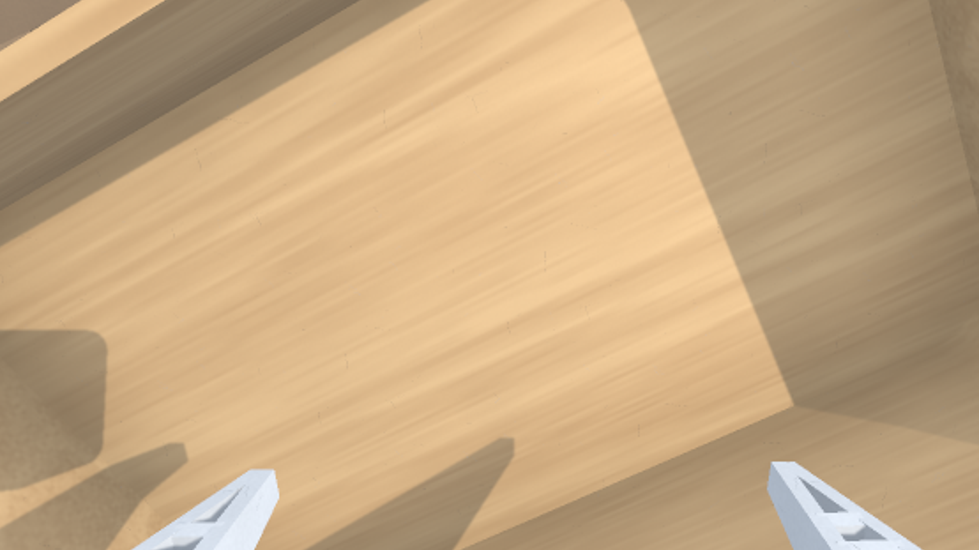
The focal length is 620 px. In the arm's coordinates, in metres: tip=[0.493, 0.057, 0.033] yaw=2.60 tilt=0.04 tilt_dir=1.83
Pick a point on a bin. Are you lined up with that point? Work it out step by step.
Bin: at (555, 275)
Spot straight below the gripper: (522, 316)
Offset right in the picture ≈ 0.011 m
Offset up in the picture ≈ 0.013 m
Picture right, in the arm's axes = (cos(yaw), sin(yaw)) = (cos(2.60), sin(2.60)) = (-0.857, 0.516)
Picture up, in the arm's axes = (-sin(yaw), cos(yaw)) = (-0.516, -0.857)
Move = offset right × picture right + offset up × picture up = 0.011 × (-0.857, 0.516) + 0.013 × (-0.516, -0.857) = (-0.016, -0.005) m
Goal = tip + move = (0.493, 0.057) + (-0.016, -0.005) = (0.477, 0.052) m
Distance to move = √((-0.016)² + (-0.005)²) = 0.017 m
Lined up (within 0.02 m)? 0.017 < 0.02, so yes
